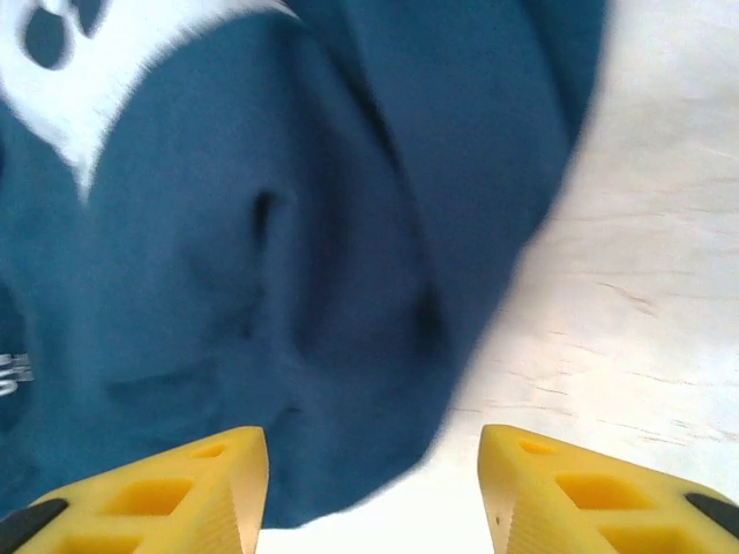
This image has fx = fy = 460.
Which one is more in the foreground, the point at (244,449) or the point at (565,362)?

The point at (244,449).

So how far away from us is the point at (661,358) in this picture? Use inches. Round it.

7 inches.

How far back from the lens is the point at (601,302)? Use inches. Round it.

7 inches.

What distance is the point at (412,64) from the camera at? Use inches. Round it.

7 inches.

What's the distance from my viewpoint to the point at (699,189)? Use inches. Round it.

7 inches.

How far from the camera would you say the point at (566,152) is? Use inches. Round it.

7 inches.

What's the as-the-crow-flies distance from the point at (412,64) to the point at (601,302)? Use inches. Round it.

5 inches.

